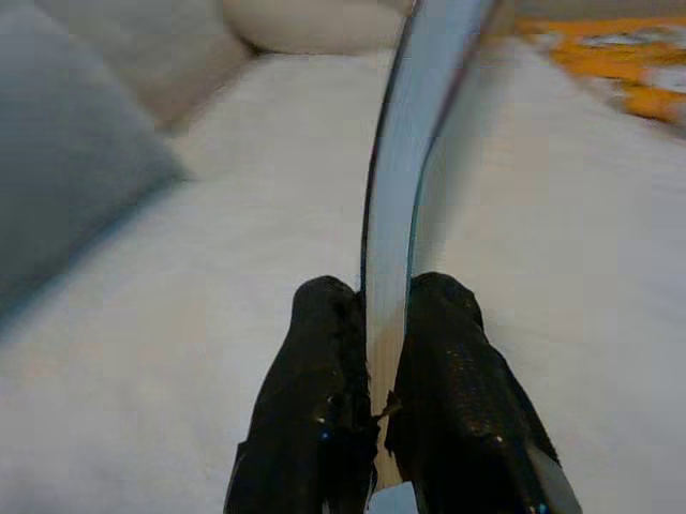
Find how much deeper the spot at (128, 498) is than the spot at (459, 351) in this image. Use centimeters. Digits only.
20.6

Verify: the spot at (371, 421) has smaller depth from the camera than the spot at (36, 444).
yes

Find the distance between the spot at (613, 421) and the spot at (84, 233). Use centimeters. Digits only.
49.6

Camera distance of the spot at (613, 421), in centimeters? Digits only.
27.9

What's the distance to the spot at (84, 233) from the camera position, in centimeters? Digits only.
45.6

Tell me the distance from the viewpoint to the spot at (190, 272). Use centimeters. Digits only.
41.5

